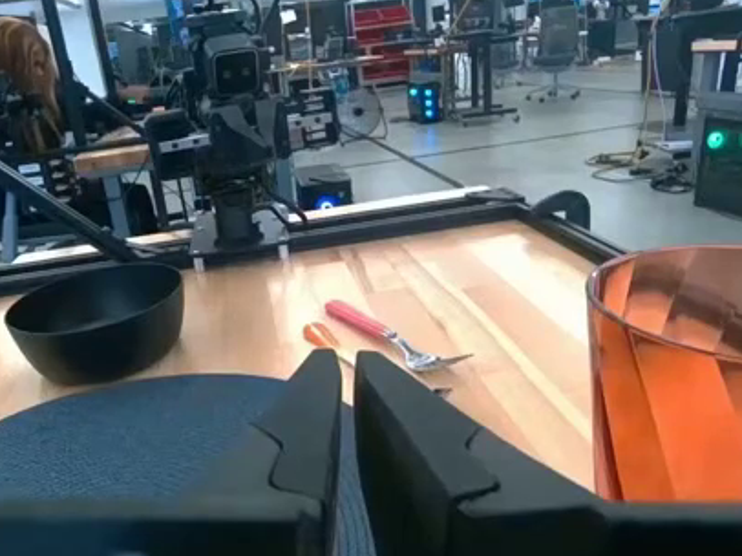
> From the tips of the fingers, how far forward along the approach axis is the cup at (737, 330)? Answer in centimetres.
10.1 centimetres
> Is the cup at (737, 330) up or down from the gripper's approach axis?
down
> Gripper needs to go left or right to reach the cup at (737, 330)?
right
